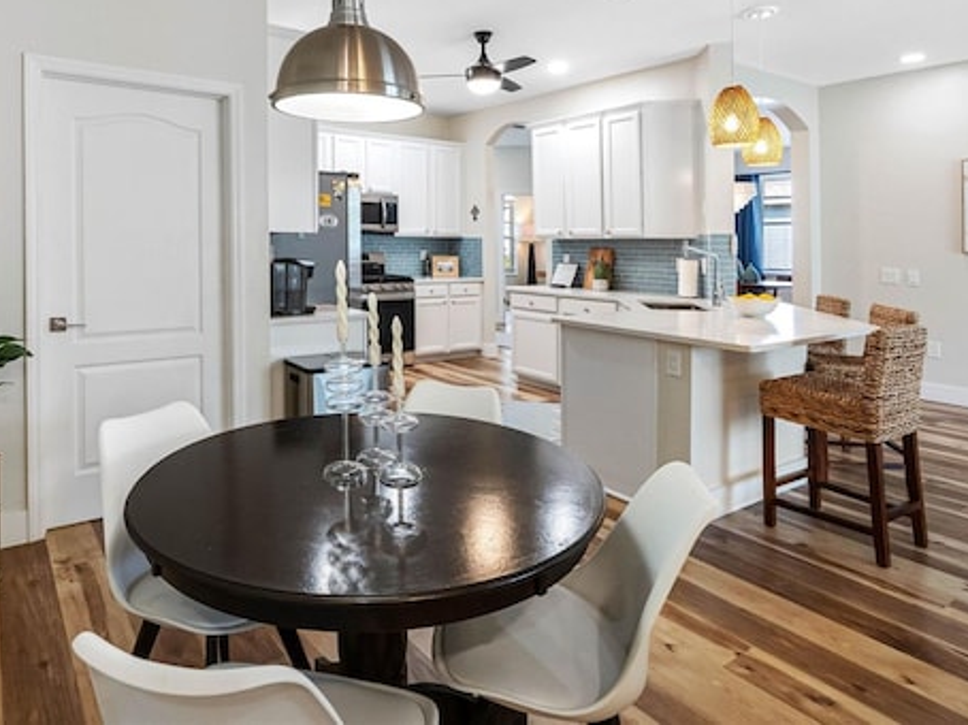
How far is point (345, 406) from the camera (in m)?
1.599
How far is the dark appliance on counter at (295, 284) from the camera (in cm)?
417.6
